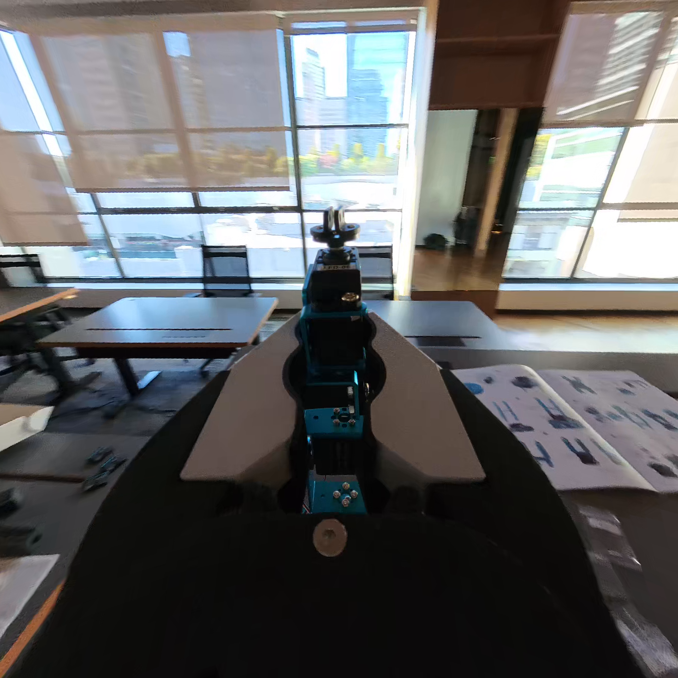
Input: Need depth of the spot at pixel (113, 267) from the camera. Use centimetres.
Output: Its depth is about 375.4 centimetres.
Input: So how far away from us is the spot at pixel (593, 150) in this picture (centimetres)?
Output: The camera is 295.1 centimetres from the spot at pixel (593, 150).
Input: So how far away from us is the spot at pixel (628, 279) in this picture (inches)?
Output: The depth is 140.0 inches.
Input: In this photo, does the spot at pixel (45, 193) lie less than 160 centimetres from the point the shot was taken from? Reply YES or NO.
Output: NO
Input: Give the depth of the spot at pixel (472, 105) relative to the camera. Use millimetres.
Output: It's 2332 millimetres away.
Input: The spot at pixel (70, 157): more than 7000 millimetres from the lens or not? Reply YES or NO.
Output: NO
